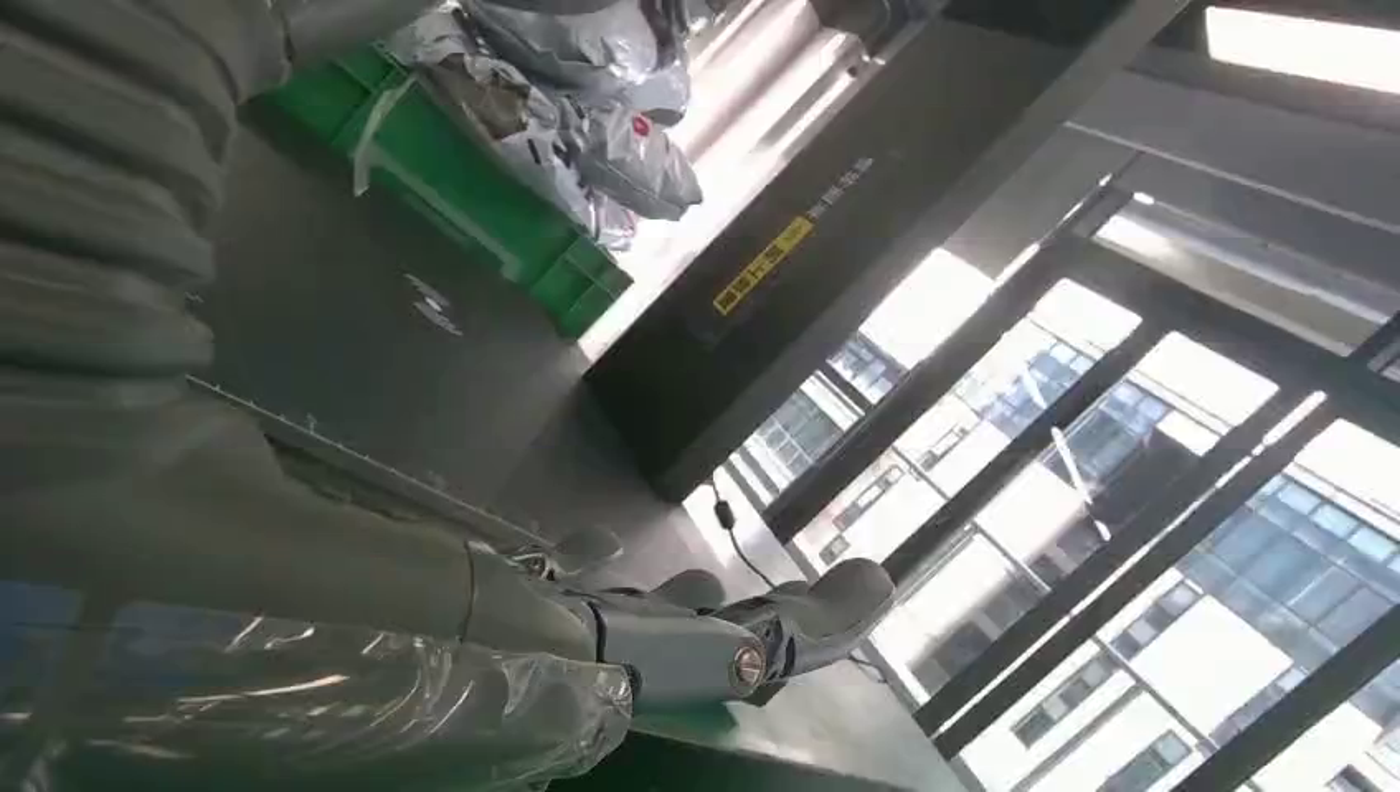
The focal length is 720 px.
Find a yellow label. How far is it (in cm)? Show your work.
Pixel: (727, 301)
Edges: (717, 311), (808, 220)
Span in the image = sqrt((808 - 717)^2 + (311 - 220)^2) = 129 px
True span ≈ 9.2 cm
Distance = focal length * true span / span in the image = 720 * 9.2 / 129 = 51.3 cm
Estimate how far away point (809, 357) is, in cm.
47.6
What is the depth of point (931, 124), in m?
0.489
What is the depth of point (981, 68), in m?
0.486
